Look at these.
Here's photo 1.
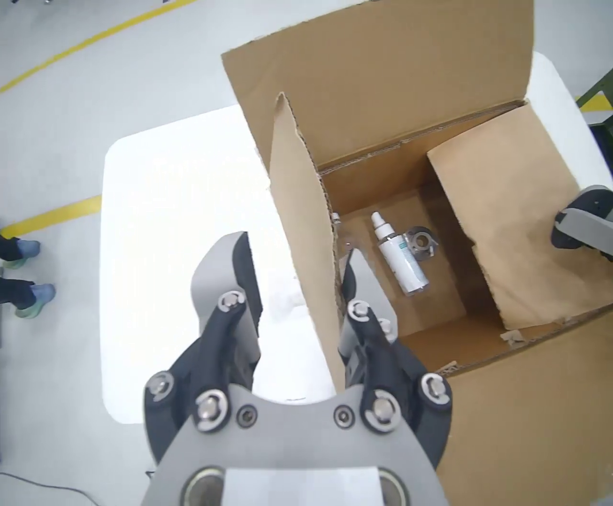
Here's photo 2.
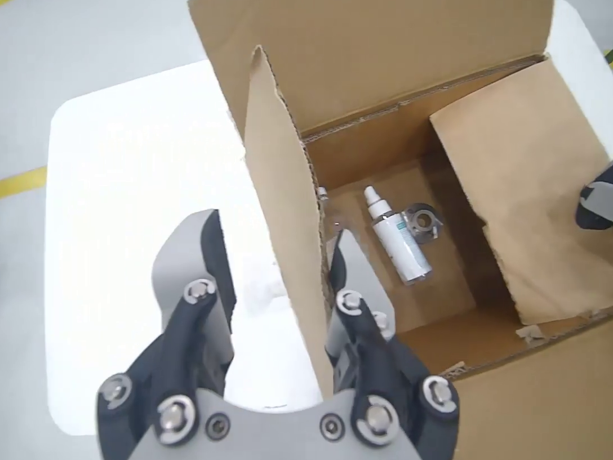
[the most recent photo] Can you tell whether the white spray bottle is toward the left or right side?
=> right
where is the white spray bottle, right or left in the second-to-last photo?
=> right
